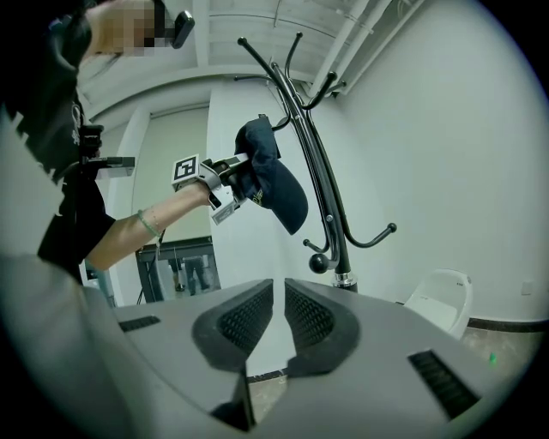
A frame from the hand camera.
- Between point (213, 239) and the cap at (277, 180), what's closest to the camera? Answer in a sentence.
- The cap at (277, 180) is in front.
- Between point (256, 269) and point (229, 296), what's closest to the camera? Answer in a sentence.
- Point (229, 296) is in front.
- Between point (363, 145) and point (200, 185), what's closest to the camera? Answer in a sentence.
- Point (200, 185) is in front.
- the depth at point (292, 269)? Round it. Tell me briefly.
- Somewhere near 0.81 meters.
